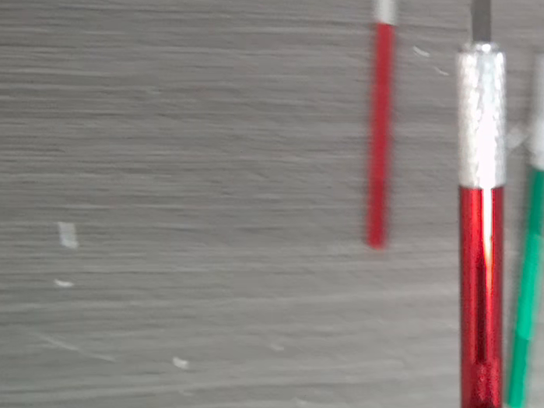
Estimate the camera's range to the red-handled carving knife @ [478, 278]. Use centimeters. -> 7.5 cm from the camera.
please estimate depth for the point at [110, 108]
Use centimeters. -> Close to 26.0 cm.
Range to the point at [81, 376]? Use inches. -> It's 9.7 in away.
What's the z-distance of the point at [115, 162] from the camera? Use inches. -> 10.1 in.
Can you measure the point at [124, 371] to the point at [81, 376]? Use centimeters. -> Roughly 1.6 cm in a straight line.
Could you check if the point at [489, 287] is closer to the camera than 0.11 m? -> yes
